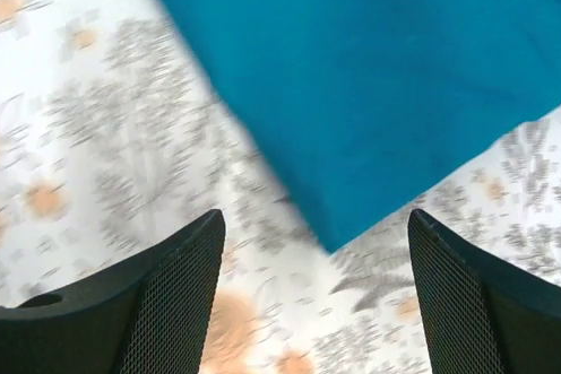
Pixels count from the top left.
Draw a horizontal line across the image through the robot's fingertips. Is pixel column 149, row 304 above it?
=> No.
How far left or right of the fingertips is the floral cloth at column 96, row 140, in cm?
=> Something like 12.2 cm left.
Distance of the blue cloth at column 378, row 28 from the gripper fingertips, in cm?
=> I estimate 15.2 cm.
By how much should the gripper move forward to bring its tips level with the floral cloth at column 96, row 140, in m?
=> Close to 0.084 m.
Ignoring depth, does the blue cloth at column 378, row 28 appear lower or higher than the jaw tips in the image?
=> In the image, the blue cloth at column 378, row 28 appears higher than the jaw tips.
